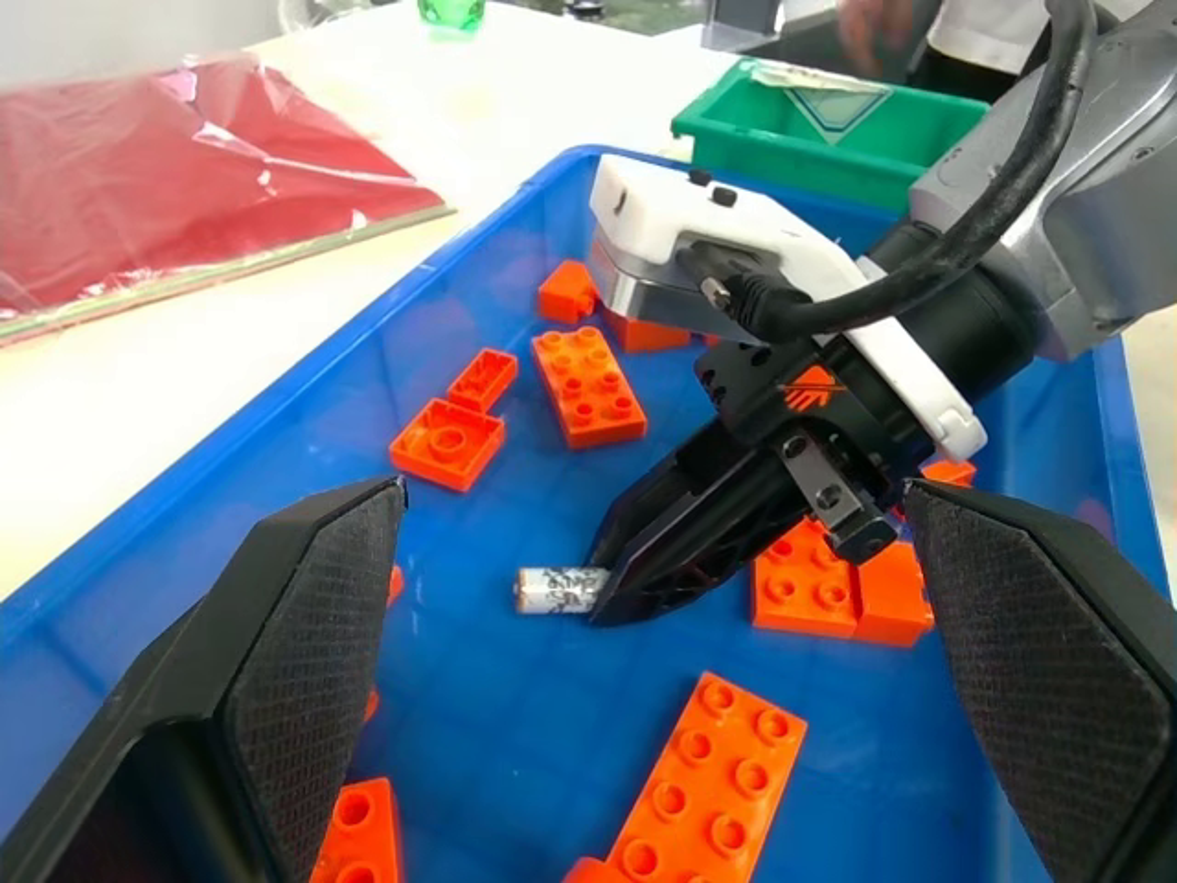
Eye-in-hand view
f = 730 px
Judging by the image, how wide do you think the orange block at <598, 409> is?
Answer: roughly 2.9 cm
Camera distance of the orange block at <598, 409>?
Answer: roughly 27.6 cm
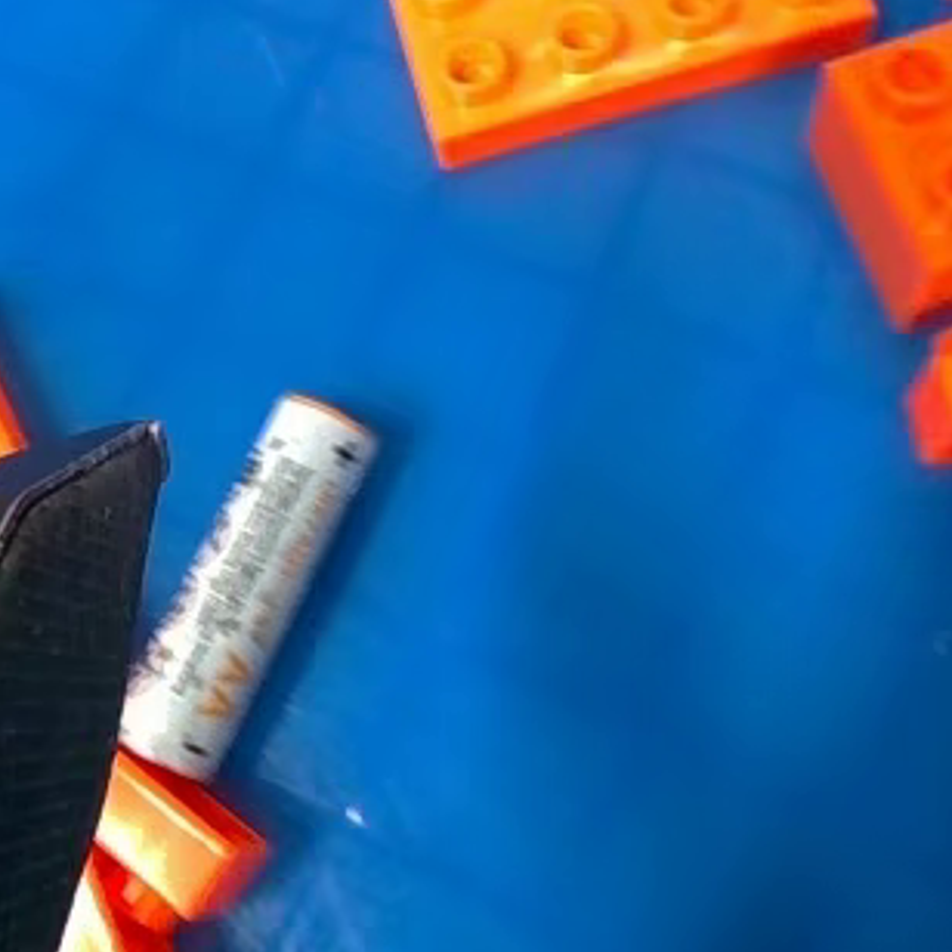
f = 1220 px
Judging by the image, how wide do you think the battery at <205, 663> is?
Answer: roughly 1.3 cm
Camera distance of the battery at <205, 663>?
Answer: roughly 14.5 cm
